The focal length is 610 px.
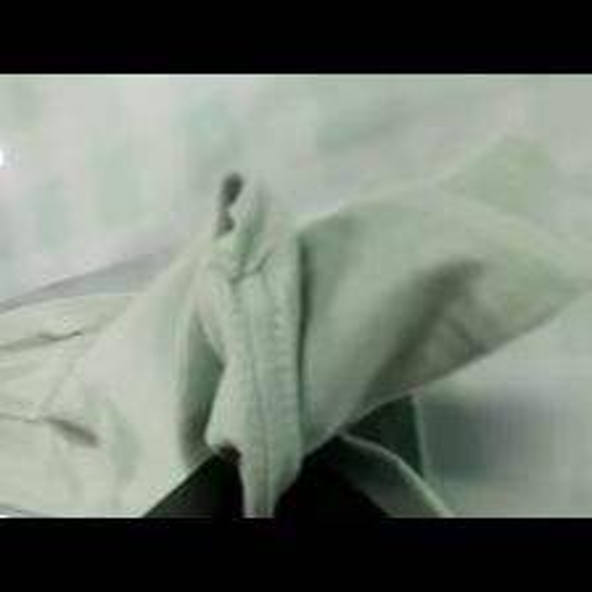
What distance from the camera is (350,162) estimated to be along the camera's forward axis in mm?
231

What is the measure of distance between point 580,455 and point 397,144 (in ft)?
0.392

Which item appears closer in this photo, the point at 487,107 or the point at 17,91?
the point at 487,107

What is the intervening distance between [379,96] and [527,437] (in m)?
0.128

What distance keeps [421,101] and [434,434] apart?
11.6 centimetres

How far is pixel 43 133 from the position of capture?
1.262 ft

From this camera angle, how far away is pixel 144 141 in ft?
1.037

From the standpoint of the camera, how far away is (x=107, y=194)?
0.347 m

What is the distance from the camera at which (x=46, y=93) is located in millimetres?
379

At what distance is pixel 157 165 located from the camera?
31.2cm

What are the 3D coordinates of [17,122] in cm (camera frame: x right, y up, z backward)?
(-16.0, 13.8, -40.7)

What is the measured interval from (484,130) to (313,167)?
0.069 m

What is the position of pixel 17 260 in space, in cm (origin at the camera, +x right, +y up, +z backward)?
(-17.2, 5.0, -43.7)

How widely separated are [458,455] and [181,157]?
0.189 meters

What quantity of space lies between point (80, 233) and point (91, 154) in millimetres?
50

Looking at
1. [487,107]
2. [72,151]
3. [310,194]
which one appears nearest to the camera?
[487,107]

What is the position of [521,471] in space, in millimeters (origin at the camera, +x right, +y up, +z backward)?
(88, -47, -202)

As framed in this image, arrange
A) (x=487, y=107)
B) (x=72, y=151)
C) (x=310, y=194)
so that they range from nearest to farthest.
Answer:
(x=487, y=107) < (x=310, y=194) < (x=72, y=151)

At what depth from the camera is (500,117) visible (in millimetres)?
194

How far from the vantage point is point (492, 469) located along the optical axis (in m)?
0.208

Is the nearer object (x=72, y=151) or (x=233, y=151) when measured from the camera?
(x=233, y=151)

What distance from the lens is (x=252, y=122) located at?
26.1cm

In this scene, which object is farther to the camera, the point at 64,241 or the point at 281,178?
the point at 64,241
